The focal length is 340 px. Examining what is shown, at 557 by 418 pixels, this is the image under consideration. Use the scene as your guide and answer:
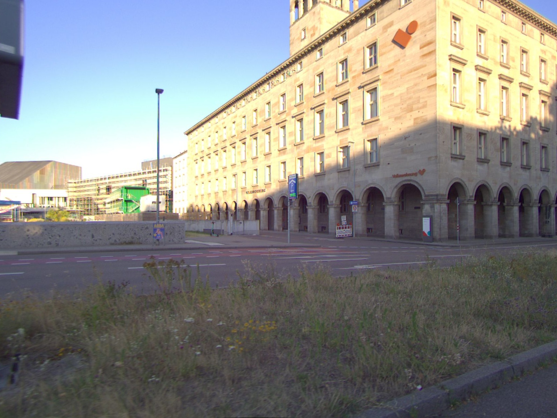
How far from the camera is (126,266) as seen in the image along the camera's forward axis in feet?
34.1

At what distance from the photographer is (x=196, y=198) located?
69.5 metres

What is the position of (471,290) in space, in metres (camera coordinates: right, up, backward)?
(3.44, -1.40, -6.32)

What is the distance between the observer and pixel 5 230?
18.1 meters

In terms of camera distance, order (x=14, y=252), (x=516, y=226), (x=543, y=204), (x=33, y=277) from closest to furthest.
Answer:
(x=33, y=277), (x=14, y=252), (x=543, y=204), (x=516, y=226)

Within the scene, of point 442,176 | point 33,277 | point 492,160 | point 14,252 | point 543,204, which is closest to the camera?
point 33,277

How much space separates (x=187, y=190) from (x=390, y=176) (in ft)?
177

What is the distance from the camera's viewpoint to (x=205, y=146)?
213 ft

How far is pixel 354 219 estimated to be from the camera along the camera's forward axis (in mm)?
32614

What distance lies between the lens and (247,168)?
50.6 m

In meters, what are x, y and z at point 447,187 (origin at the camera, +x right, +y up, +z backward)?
(15.76, 1.92, -32.95)

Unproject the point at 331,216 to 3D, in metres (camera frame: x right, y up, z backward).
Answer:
(5.38, -0.77, -35.32)

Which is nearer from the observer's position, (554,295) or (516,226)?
(554,295)

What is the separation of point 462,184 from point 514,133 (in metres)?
9.75

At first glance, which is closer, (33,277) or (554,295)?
(554,295)

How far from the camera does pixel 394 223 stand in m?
29.5

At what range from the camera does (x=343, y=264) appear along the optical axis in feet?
36.2

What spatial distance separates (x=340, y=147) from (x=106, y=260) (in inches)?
1080

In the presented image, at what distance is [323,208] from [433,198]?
56.3ft

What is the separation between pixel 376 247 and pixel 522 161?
76.8 feet

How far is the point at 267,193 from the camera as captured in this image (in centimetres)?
4577

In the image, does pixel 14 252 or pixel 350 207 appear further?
pixel 350 207

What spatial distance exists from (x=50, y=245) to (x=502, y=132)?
35.9 metres
